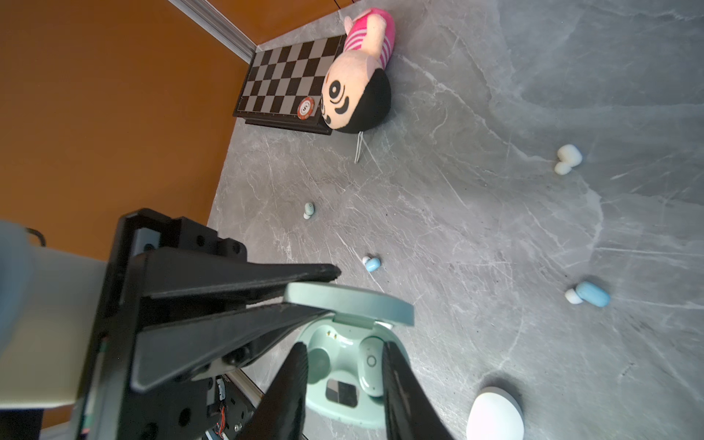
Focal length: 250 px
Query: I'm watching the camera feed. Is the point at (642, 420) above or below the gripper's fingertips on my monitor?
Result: below
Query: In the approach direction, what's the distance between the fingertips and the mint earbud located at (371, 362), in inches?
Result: 0.3
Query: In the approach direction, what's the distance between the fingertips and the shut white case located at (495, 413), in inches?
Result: 2.3
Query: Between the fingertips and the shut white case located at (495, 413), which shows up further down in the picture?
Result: the shut white case located at (495, 413)
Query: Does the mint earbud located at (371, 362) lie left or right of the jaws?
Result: right
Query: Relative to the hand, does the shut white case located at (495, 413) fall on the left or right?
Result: right
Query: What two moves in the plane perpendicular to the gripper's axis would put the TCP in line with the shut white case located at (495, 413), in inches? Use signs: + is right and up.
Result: 5.4, -6.5
